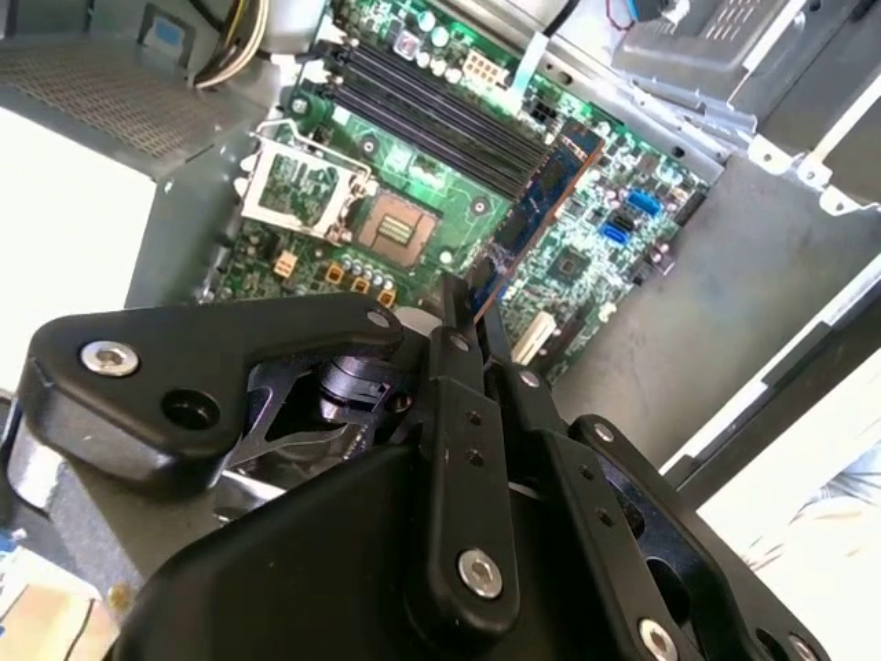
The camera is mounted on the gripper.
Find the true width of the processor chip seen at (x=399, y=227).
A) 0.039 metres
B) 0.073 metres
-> A)
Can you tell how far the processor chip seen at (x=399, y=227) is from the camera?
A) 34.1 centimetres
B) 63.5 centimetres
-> A)
